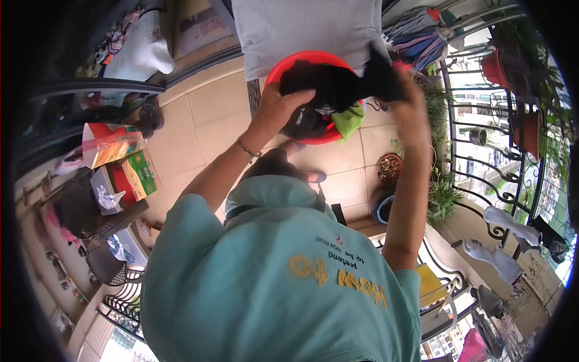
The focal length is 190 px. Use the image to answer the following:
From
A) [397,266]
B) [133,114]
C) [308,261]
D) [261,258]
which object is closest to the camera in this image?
[261,258]

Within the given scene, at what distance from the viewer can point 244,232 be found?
199 millimetres

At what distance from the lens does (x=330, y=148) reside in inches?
52.32

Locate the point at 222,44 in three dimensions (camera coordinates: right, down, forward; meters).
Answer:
(-0.544, -1.000, 0.947)

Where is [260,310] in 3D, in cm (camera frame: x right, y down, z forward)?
(-3.4, 10.9, 13.5)

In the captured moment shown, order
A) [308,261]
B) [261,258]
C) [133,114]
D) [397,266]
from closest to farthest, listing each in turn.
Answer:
[261,258], [308,261], [397,266], [133,114]

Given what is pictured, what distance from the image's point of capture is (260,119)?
0.862 ft

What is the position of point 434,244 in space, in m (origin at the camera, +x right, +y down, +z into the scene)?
(1.050, 0.450, 1.101)

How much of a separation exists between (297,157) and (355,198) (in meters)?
0.572

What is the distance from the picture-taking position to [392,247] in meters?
0.341

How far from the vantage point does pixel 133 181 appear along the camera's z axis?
1247 mm

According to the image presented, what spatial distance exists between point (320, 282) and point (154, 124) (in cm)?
168.9

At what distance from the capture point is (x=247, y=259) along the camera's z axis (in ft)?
0.564

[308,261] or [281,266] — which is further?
[308,261]

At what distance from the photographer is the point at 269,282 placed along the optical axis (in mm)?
162

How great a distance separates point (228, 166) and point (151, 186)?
1.704m

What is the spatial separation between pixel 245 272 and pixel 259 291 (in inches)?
0.89

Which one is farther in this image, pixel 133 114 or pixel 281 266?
pixel 133 114

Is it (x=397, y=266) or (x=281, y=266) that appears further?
(x=397, y=266)

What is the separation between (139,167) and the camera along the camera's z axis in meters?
1.295

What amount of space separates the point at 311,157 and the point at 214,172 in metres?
1.111

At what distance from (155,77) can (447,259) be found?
2531 millimetres

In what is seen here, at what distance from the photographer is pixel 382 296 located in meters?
0.207
